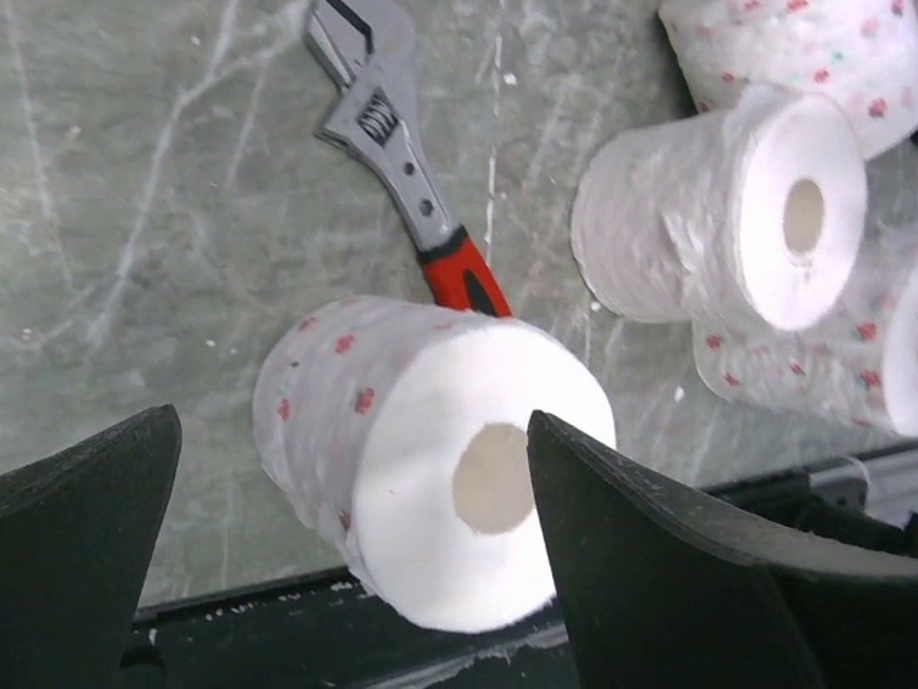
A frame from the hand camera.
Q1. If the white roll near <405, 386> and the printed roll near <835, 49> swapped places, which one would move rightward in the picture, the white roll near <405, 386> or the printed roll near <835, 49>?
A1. The white roll

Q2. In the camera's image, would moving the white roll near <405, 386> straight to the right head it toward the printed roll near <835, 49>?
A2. Yes

